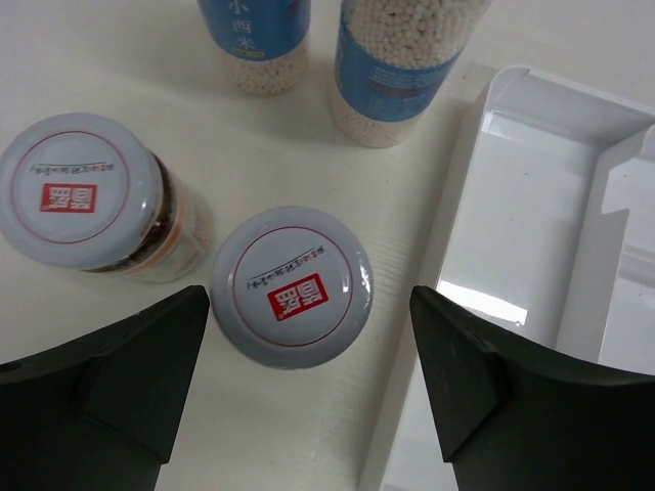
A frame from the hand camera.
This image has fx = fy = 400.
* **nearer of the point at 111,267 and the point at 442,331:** The point at 442,331
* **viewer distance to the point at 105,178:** 6 inches
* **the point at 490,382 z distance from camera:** 3 inches
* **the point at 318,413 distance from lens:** 9 inches
